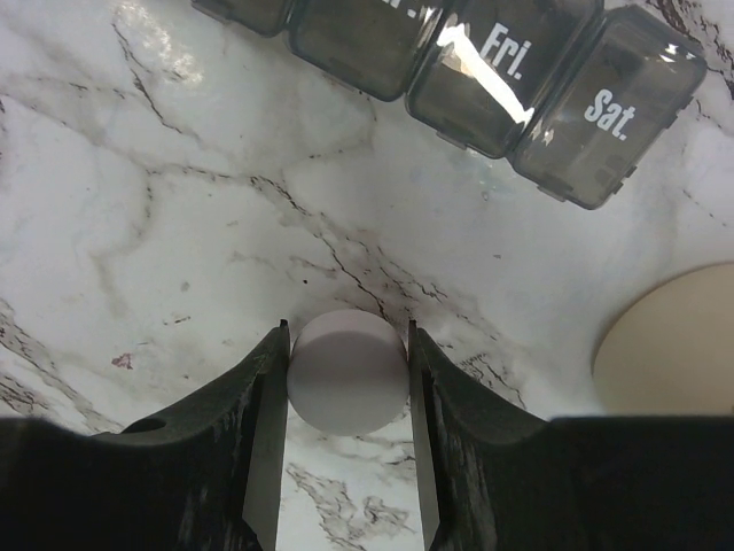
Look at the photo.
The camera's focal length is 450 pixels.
The surface at column 115, row 343 is at a depth of 15.9 centimeters.
As far as I can tell, the surface at column 401, row 366 is 13.9 centimeters from the camera.
The camera depth at the surface at column 517, row 67 is 9.5 centimeters.
From where the picture was taken, the surface at column 407, row 41 is about 9.2 centimeters away.
Looking through the camera, the surface at column 592, row 303 is about 15.3 centimeters away.
Between the surface at column 45, row 375 and the surface at column 686, row 254, the object deeper in the scene is the surface at column 45, row 375.
